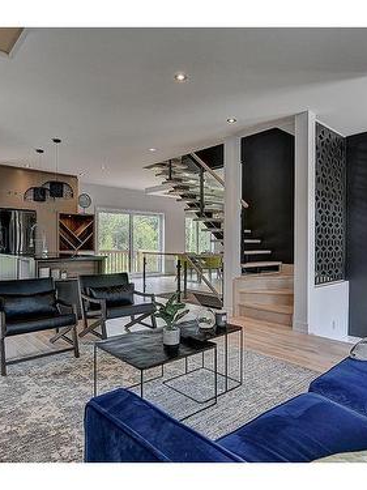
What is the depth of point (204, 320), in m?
2.803
